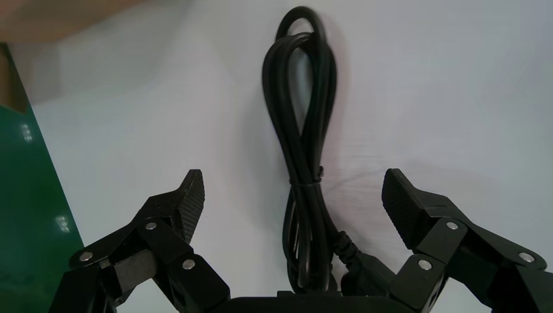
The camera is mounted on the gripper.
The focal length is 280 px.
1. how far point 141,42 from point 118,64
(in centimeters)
3.4
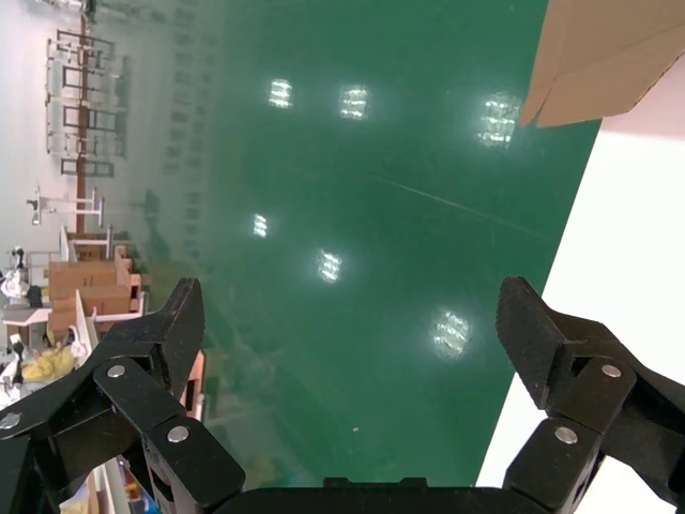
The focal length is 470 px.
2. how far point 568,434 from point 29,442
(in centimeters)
9.9
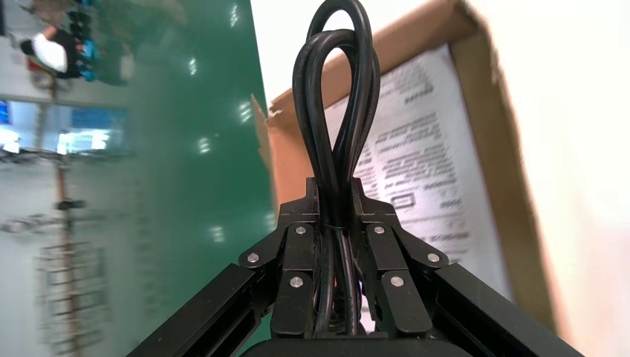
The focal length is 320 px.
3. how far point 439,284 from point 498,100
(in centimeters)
15.8
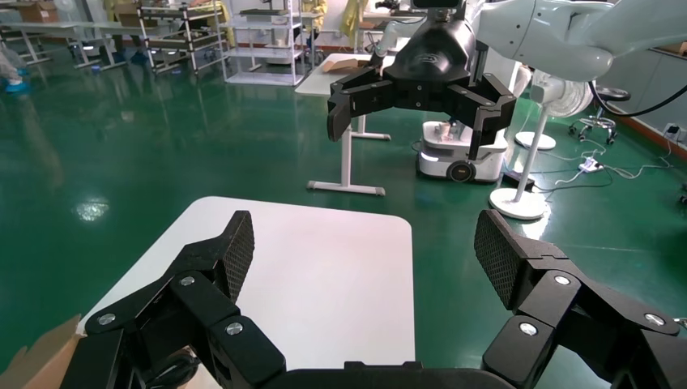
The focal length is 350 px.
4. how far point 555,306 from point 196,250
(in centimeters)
11.3
